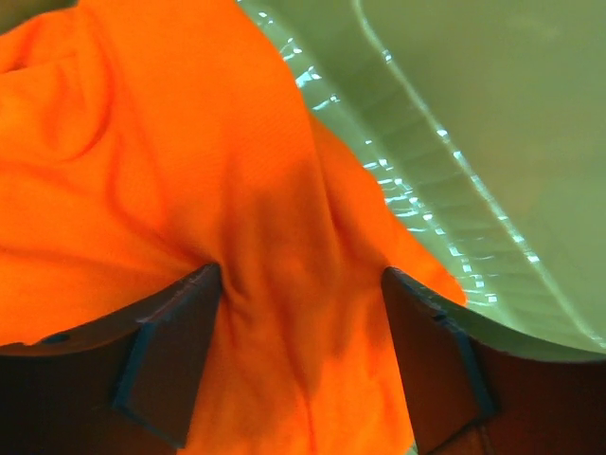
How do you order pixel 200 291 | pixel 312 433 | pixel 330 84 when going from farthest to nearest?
pixel 330 84 > pixel 312 433 > pixel 200 291

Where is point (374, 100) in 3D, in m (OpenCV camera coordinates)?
(0.032, -0.061, 0.171)

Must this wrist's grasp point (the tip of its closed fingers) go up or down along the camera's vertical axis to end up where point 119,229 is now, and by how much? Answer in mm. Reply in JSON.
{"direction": "up", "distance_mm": 20}

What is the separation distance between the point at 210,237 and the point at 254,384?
60 millimetres

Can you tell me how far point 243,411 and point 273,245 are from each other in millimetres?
65

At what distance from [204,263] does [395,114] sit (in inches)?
4.24

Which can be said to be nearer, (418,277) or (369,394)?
(369,394)

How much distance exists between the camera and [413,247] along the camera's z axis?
0.18 m

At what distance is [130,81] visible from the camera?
0.421ft

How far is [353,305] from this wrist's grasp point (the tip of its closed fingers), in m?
0.03

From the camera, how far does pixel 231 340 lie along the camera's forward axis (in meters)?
0.15

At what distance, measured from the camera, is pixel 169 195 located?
134 millimetres

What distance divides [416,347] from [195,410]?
0.09 m

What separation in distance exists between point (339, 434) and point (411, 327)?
2.70 inches

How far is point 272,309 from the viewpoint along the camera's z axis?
0.15 m

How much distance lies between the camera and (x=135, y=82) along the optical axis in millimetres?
129

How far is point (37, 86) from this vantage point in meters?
0.12

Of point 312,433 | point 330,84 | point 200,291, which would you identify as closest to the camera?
point 200,291

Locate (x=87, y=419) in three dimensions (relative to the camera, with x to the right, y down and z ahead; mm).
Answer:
(-38, 33, 63)

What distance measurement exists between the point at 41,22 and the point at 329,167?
11.4 cm

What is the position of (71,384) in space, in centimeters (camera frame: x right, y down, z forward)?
(-3.6, 2.4, 5.7)

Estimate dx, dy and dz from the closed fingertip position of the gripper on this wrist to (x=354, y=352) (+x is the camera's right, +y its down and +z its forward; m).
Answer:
(0.023, 0.031, 0.005)

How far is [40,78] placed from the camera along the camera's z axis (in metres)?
0.12

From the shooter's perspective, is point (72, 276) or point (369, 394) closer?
point (72, 276)

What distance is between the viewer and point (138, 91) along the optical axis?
12.9 cm

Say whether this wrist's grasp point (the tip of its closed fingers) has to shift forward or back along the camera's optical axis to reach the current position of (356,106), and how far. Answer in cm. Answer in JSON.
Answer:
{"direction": "forward", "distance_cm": 2.9}
